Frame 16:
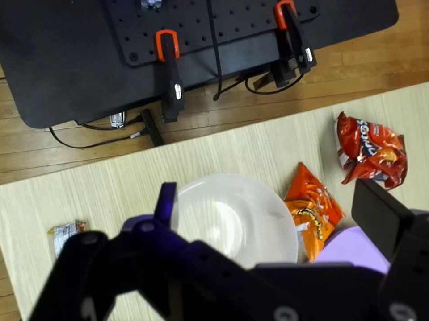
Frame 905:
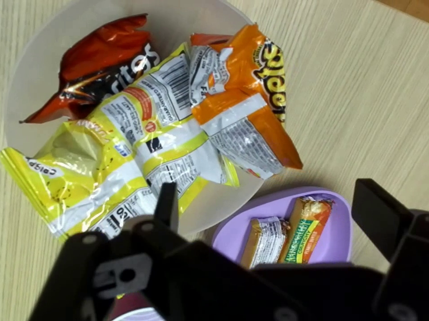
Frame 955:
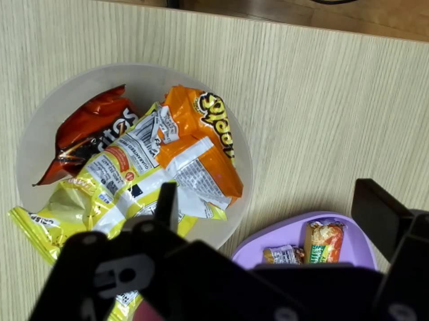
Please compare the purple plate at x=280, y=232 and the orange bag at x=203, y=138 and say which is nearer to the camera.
It's the orange bag.
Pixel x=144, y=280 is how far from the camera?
Close to 11 cm.
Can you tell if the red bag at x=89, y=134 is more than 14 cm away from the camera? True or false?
True
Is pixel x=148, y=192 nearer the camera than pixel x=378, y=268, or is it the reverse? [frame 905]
It looks like pixel x=148, y=192 is nearer.
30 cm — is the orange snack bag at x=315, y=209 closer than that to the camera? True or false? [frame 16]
False
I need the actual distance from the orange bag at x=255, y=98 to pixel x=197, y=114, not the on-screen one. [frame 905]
~4 cm
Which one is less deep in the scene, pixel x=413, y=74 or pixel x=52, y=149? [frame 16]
It's pixel x=52, y=149.
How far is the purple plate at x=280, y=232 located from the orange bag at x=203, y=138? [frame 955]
approx 22 cm
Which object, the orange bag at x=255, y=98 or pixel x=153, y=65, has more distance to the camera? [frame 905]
Pixel x=153, y=65, by depth.
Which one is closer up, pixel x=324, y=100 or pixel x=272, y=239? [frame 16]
Going with pixel x=272, y=239.
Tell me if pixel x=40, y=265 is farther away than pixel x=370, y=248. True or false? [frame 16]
False
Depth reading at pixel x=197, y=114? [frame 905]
Approximately 21 cm.
